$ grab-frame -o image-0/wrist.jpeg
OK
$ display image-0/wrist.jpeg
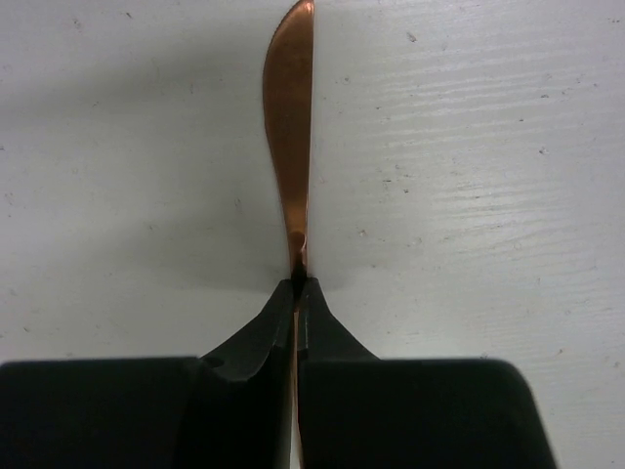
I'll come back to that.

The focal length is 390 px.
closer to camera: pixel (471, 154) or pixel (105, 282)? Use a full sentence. Between pixel (471, 154) and pixel (105, 282), the one more in the foreground is pixel (471, 154).
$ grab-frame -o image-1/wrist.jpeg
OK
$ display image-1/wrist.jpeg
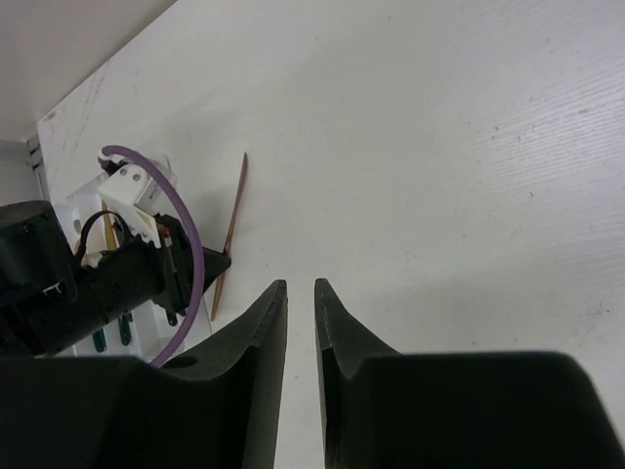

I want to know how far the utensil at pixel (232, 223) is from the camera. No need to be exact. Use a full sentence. In camera coordinates, the utensil at pixel (232, 223) has a depth of 46 cm.
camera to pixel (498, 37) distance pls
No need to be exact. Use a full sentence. The distance from the camera to pixel (498, 37) is 30 cm.
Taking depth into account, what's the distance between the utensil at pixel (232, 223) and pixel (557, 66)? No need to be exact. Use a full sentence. From the utensil at pixel (232, 223) to pixel (557, 66) it is 35 cm.
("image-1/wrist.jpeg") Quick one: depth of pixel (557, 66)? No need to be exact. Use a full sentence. Pixel (557, 66) has a depth from the camera of 28 cm.
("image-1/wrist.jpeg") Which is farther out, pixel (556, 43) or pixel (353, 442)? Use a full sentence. Seen from the camera, of pixel (556, 43) and pixel (353, 442) the further one is pixel (556, 43).
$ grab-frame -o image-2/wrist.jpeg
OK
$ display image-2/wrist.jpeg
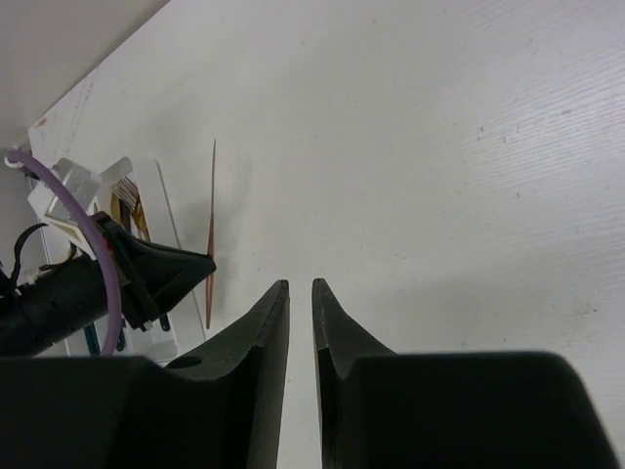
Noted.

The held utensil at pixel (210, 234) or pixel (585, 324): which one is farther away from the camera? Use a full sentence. Given the held utensil at pixel (210, 234) and pixel (585, 324), the farther one from the lens is the held utensil at pixel (210, 234).
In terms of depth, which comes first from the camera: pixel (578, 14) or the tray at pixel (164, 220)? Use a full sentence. The nearer to the camera, of pixel (578, 14) and the tray at pixel (164, 220), is pixel (578, 14).
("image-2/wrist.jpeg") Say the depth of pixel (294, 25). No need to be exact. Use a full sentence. The z-distance from the camera to pixel (294, 25) is 39 cm.
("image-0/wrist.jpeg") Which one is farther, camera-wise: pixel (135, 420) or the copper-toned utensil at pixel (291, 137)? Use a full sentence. From the camera's viewpoint, the farther of pixel (135, 420) and the copper-toned utensil at pixel (291, 137) is the copper-toned utensil at pixel (291, 137).
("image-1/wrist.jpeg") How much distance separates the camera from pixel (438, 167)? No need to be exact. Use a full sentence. From where the picture was taken, pixel (438, 167) is about 33 cm away.
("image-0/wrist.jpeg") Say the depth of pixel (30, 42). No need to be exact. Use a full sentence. In camera coordinates, pixel (30, 42) has a depth of 11 cm.
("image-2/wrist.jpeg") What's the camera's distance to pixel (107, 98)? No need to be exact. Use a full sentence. In camera coordinates, pixel (107, 98) has a depth of 55 cm.
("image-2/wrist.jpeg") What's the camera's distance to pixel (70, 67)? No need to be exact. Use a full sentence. Pixel (70, 67) has a depth from the camera of 56 cm.
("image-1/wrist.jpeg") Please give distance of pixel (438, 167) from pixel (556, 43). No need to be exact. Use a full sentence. As the crow flies, pixel (438, 167) to pixel (556, 43) is 12 cm.
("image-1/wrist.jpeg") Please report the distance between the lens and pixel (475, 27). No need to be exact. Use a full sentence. From where the picture was taken, pixel (475, 27) is about 31 cm away.
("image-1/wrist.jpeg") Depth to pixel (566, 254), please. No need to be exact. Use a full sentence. Seen from the camera, pixel (566, 254) lies at a depth of 29 cm.
